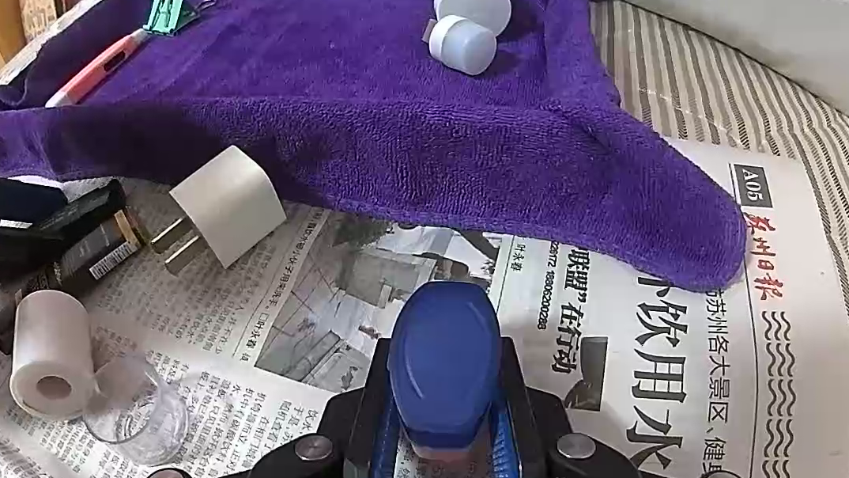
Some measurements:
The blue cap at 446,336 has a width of 0.9 inches.
